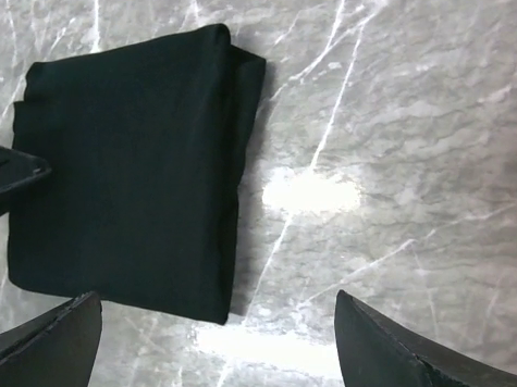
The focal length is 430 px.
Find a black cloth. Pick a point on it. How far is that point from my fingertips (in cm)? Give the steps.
Where the fingertips would meet: pixel (215, 304), depth: about 14.9 cm
Black cloth: pixel (140, 127), depth: about 36.4 cm
Forward = object depth - fingertip depth = 36.4 - 14.9 = 21.5 cm
Right of the fingertips: about -7.1 cm
Down from the fingertips: about -12.4 cm
Distance = sqrt(forward^2 + right^2 + down^2) = sqrt(21.5^2 + (-7.1)^2 + (-12.4)^2) = 25.8 cm
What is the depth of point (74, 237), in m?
0.396
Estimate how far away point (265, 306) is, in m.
0.329
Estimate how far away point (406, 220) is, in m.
0.280
